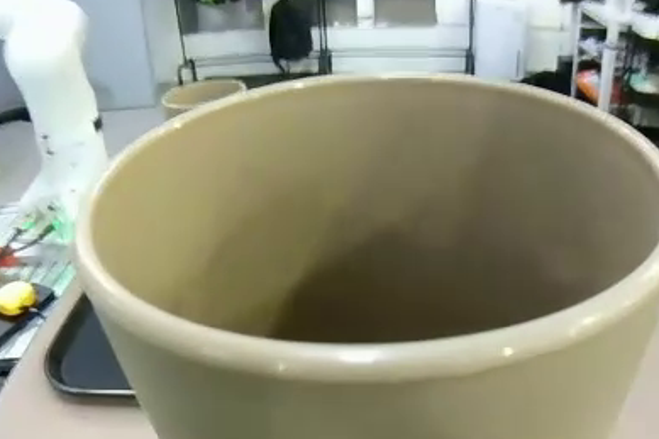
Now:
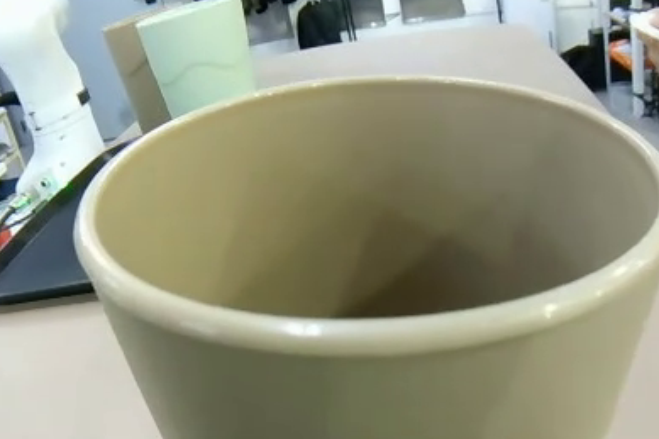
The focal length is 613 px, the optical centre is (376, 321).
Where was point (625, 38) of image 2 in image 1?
[595, 69]
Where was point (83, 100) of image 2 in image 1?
[97, 128]
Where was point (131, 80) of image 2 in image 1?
hidden
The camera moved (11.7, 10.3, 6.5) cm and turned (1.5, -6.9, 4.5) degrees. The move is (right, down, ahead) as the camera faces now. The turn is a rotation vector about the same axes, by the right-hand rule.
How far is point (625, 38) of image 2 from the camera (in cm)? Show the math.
Same point in image 1: (595, 69)
Lens distortion: too large to triangulate
Estimated depth: about 301.4 cm
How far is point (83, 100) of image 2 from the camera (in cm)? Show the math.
Same point in image 1: (97, 128)
Lens distortion: too large to triangulate
Estimated depth: about 88.0 cm
